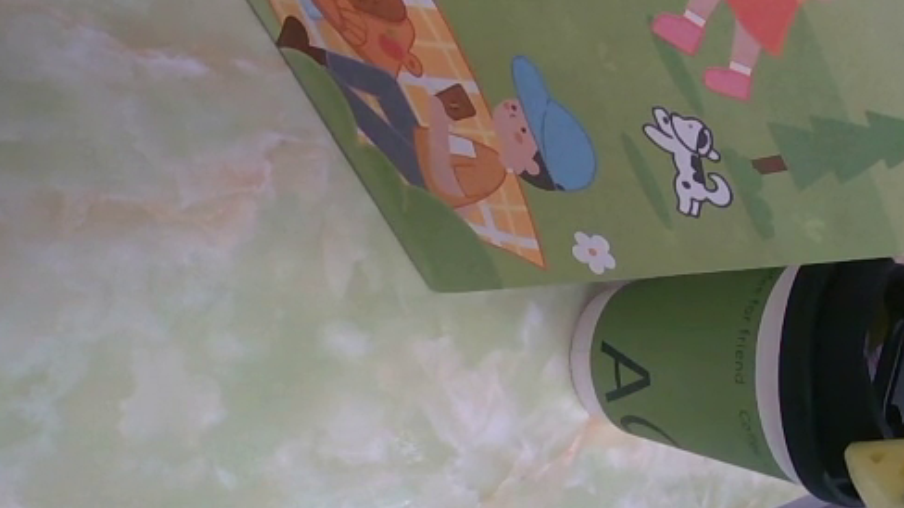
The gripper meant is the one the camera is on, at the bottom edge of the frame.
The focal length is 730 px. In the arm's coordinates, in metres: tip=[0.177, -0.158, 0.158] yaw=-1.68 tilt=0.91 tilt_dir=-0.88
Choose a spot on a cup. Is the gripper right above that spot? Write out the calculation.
Cup: at (714, 371)
Where the gripper would land: (192, 413)
Offset right in the picture: about 0.137 m
Offset up in the picture: about 0.013 m
Picture right, in the arm's axes = (cos(yaw), sin(yaw)) = (cos(-1.68), sin(-1.68)) = (-0.109, -0.994)
Picture up, in the arm's axes = (-sin(yaw), cos(yaw)) = (0.994, -0.109)
Move = offset right * picture right + offset up * picture up = 0.137 * (-0.109, -0.994) + 0.013 * (0.994, -0.109) = (-0.002, -0.138) m
Goal = tip + move = (0.177, -0.158) + (-0.002, -0.138) = (0.175, -0.296) m
Length of the move = sqrt((-0.002)^2 + (-0.138)^2) = 0.138 m
Lined up (within 0.02 m)? 0.138 >= 0.02, so no
